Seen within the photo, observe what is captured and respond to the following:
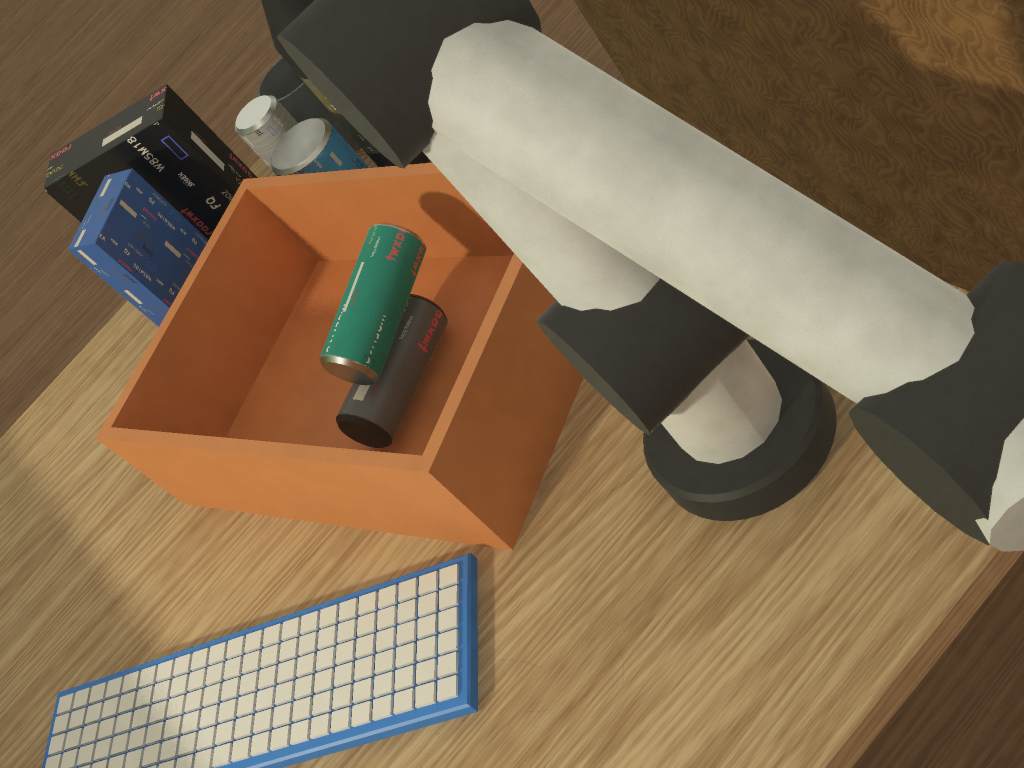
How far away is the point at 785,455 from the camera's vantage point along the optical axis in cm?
93.2

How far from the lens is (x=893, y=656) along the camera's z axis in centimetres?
84.8

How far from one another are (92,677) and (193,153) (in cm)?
52.4

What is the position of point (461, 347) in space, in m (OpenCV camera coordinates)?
(-0.045, -0.033, 1.220)

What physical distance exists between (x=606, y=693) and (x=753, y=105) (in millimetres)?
933

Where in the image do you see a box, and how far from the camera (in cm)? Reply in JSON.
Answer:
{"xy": [138, 243], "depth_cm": 134.4}

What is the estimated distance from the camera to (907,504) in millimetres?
902

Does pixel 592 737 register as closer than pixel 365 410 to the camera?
Yes

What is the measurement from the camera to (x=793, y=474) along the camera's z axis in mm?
934

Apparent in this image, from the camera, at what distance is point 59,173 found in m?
1.403

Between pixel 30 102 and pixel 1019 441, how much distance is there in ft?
13.549

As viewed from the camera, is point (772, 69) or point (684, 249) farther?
point (772, 69)

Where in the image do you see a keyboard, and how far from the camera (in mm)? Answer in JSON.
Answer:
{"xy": [288, 683], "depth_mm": 1078}

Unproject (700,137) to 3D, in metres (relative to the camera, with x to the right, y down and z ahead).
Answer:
(0.104, -0.136, 0.755)

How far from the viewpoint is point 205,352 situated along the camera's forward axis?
4.277 ft

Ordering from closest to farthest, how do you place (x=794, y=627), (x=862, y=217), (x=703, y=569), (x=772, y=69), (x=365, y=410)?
(x=794, y=627) → (x=703, y=569) → (x=365, y=410) → (x=772, y=69) → (x=862, y=217)

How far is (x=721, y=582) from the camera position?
0.943 metres

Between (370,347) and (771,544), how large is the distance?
38.4 cm

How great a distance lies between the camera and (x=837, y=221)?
29.27 inches
